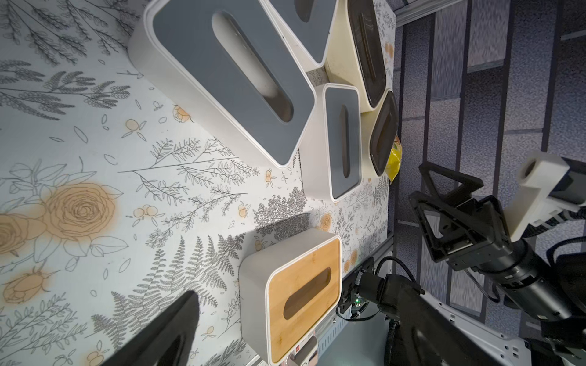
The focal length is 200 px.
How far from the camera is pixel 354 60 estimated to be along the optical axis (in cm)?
34.9

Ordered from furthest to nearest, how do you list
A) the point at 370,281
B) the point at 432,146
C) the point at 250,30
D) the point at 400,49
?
the point at 400,49
the point at 432,146
the point at 370,281
the point at 250,30

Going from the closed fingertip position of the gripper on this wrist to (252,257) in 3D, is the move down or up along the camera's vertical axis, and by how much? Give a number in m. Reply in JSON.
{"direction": "down", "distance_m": 0.047}

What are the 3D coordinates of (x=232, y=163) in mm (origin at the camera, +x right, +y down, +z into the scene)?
(-82, -22, 264)

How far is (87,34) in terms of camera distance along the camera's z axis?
162 mm

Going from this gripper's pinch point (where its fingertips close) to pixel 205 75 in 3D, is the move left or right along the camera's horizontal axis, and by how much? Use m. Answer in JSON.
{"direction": "left", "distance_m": 0.076}

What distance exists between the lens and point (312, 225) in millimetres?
405

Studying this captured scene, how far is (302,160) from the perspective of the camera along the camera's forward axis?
359 millimetres

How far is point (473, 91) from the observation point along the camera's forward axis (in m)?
0.61

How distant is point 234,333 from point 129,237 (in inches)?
7.37

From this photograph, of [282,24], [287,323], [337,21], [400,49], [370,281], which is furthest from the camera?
[400,49]

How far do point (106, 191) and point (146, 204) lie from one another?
0.03 metres

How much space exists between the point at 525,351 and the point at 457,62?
0.70 m

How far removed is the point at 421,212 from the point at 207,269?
0.27 meters

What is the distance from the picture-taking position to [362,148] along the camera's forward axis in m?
0.42

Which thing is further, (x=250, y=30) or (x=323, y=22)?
(x=323, y=22)

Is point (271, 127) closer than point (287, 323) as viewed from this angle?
Yes

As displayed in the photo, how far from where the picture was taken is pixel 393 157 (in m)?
0.60

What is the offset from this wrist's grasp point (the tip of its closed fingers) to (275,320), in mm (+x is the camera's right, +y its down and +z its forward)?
(-26, 112, 162)

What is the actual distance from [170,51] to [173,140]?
8.4 cm

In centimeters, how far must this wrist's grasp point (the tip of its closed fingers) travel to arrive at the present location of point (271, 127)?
17.5

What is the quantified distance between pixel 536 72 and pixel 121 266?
0.92 meters

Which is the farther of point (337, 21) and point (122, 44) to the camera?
point (337, 21)

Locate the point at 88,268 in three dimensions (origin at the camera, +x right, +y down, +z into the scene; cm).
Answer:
(-17.2, 6.8, 17.0)

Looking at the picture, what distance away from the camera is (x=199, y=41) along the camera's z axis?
0.17 meters

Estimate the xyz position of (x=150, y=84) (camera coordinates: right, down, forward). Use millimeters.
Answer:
(-138, -87, 195)

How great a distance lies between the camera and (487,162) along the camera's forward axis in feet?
1.99
